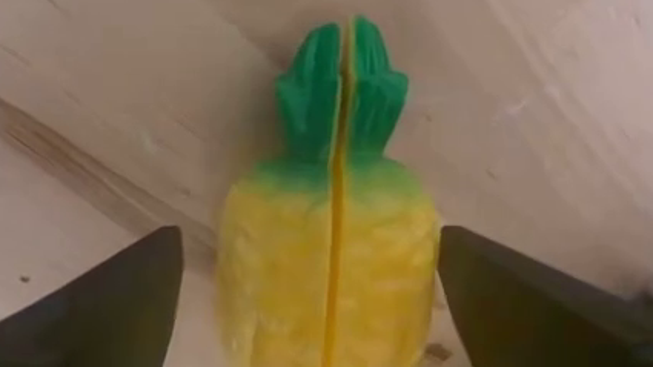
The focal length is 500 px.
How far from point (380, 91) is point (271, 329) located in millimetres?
53

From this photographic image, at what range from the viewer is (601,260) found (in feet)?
0.56

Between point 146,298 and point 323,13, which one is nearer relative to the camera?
point 146,298

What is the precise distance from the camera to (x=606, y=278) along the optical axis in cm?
17.6

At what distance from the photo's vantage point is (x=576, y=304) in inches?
2.95

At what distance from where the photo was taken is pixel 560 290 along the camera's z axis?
0.08 metres

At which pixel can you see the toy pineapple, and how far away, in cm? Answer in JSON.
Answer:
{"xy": [329, 261], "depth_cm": 9.8}

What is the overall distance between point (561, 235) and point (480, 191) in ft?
0.12

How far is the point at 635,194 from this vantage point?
0.16 meters

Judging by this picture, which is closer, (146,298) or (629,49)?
(146,298)

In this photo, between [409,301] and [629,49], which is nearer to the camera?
[409,301]

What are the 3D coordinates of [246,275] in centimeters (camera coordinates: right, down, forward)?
(-1.6, 1.9, 10.1)

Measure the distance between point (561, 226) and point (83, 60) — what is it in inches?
5.65

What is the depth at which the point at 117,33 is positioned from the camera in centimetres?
10.3

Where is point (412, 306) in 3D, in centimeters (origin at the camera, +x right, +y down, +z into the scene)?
(1.7, 2.5, 10.5)

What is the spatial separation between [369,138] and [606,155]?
3.42 inches

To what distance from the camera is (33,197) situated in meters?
0.11

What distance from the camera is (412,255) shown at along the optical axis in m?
0.10
